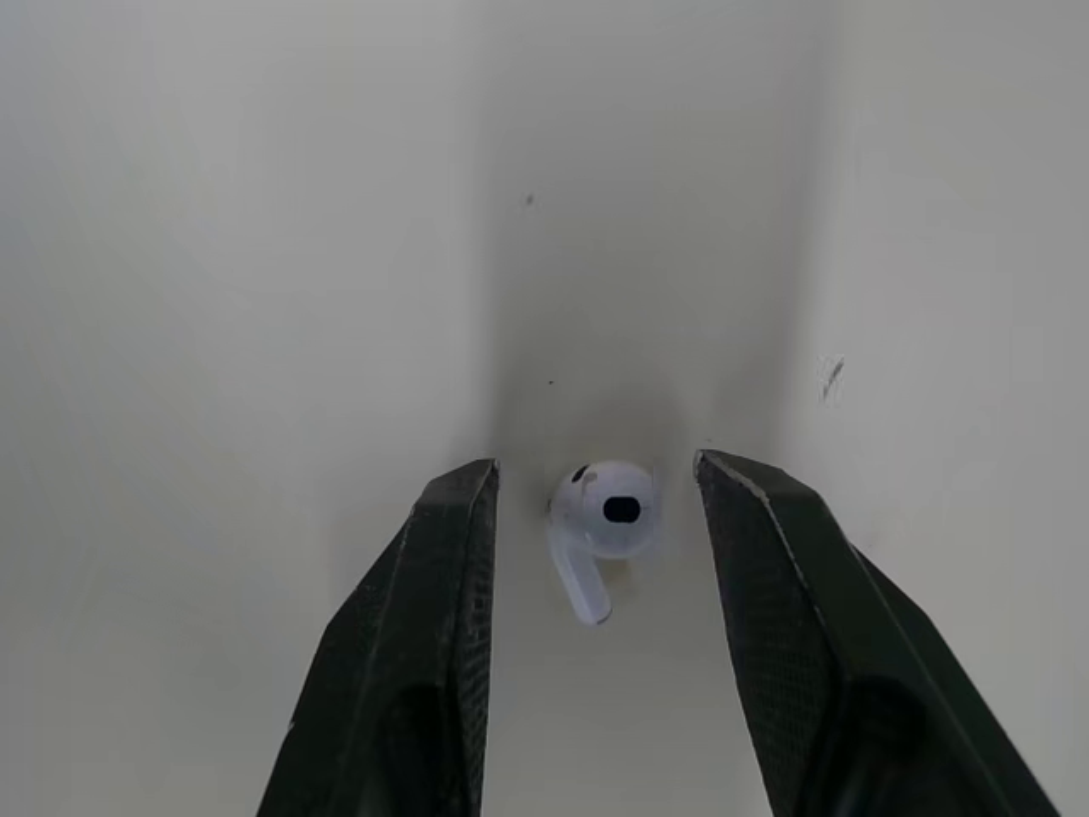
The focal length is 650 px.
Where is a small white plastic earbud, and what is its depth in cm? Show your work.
Location: (603, 514)
Endpoints: (563, 584), (635, 465)
Apparent span = sqrt((635 - 563)^2 + (584 - 465)^2) = 139 px
Physical span ≈ 2.3 cm
Distance = focal length * physical span / apparent span = 650 * 2.3 / 139 = 10.8 cm
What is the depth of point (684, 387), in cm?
10.6
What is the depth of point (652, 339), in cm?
10.4
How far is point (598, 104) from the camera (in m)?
0.09
